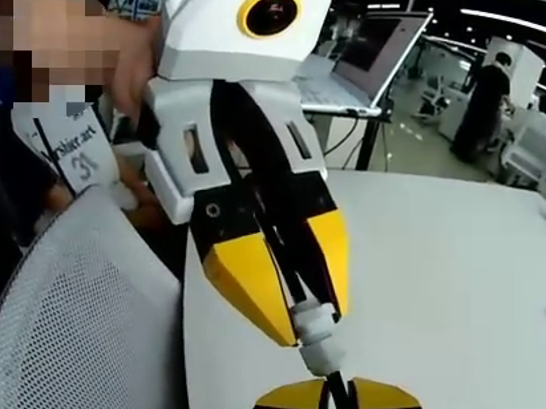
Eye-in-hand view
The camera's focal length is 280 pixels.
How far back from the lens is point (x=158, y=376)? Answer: 234 millimetres
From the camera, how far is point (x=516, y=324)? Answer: 282 millimetres
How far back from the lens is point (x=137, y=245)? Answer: 283 millimetres
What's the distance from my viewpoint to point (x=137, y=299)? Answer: 261 millimetres
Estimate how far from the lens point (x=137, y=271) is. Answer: 274 millimetres
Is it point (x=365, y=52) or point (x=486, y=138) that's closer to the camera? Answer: point (x=365, y=52)
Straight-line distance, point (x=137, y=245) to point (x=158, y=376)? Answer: 140 millimetres
